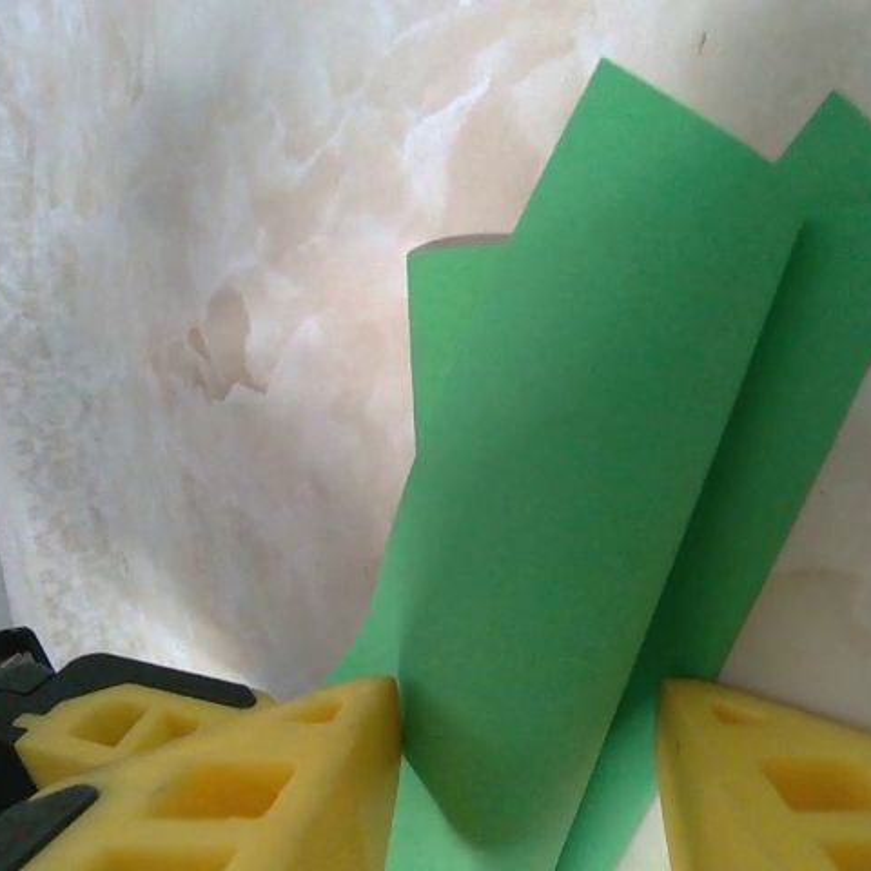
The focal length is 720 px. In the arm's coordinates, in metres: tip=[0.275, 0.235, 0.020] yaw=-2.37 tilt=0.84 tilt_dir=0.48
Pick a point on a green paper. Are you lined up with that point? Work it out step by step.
Green paper: at (572, 427)
Where the gripper would land if lowered straight down: (534, 713)
Offset right in the image ≈ 0.006 m
Offset up in the image ≈ 0.039 m
Image right, in the arm's axes = (cos(yaw), sin(yaw)) = (cos(-2.37), sin(-2.37)) = (-0.717, -0.697)
Image up, in the arm's axes = (-sin(yaw), cos(yaw)) = (0.697, -0.717)
Move = offset right × image right + offset up × image up = 0.006 × (-0.717, -0.697) + 0.039 × (0.697, -0.717) = (0.023, -0.032) m
Target = tip + move = (0.275, 0.235) + (0.023, -0.032) = (0.298, 0.203) m
Length of the move = √(0.023² + (-0.032)²) = 0.039 m
Lined up (within 0.02 m)? 0.039 ≥ 0.02, so no
